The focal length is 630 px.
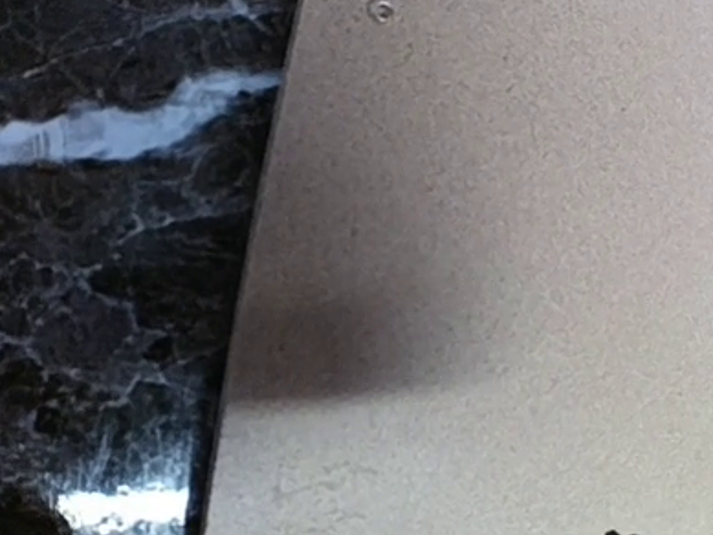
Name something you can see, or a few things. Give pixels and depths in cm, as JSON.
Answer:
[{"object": "hardboard panel", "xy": [565, 178], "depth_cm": 12.8}]

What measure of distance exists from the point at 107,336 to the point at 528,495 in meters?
0.108

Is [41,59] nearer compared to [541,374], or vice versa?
[41,59]

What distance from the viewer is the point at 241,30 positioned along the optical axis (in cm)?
8.9

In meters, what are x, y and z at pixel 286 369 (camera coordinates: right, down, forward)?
(-0.011, 0.017, 0.103)

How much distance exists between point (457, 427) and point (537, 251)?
40mm

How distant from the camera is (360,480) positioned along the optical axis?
0.117 m

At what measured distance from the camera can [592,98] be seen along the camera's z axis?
0.128m

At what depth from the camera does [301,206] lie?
96mm

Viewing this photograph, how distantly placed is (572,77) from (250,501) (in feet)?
0.345

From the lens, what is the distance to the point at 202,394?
99mm

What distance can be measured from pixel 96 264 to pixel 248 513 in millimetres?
52

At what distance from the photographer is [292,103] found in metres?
0.093

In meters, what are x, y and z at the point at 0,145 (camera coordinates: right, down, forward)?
(-0.049, -0.017, 0.076)

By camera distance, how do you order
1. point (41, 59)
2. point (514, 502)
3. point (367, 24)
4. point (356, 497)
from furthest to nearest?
point (514, 502)
point (356, 497)
point (367, 24)
point (41, 59)

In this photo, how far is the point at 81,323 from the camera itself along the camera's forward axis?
0.087 metres

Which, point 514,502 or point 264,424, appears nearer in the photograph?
point 264,424

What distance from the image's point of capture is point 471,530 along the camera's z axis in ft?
0.453
